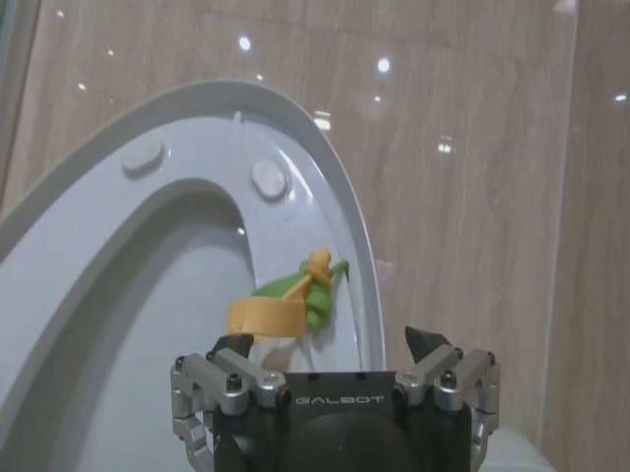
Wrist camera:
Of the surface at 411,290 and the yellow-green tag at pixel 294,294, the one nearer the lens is the yellow-green tag at pixel 294,294.
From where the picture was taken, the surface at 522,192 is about 55cm away.
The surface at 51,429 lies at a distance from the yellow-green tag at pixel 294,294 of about 24cm.
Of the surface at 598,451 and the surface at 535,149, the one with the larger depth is the surface at 535,149.
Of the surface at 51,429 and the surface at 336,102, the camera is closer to the surface at 51,429.
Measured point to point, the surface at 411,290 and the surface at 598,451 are 29cm apart.
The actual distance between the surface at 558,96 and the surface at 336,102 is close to 39cm.
